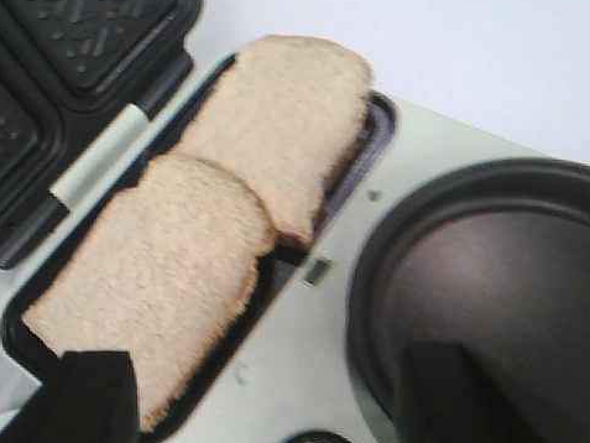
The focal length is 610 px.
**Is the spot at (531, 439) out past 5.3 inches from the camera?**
No

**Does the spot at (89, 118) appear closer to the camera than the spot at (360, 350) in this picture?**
No

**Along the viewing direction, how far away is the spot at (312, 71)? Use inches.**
14.6 inches

